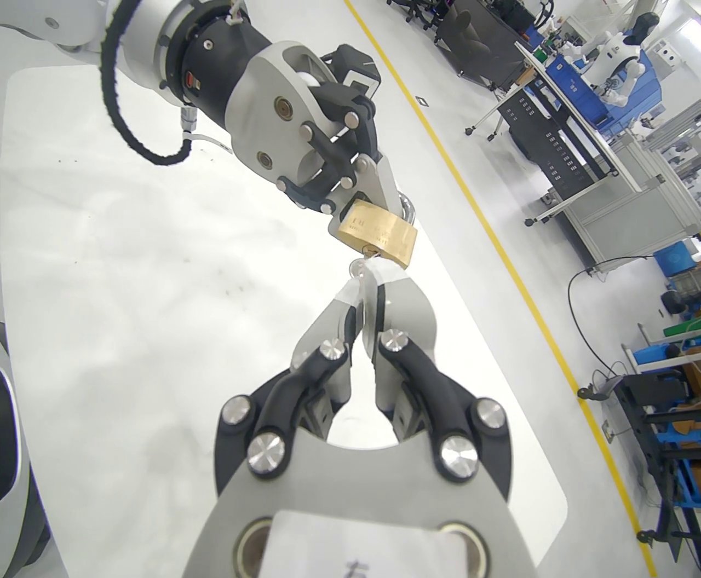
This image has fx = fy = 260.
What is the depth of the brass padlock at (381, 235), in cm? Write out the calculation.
Actual size ~ 5.2 cm
Opposite edges: (343, 218), (413, 249)
Apparent size = sqrt((413 - 343)**2 + (249 - 218)**2) = 77 px
Distance = focal length * actual size / apparent size = 260 * 5.2 / 77 = 17.6 cm
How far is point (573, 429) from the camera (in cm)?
144.3
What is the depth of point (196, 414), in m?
0.266
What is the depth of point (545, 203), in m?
2.752
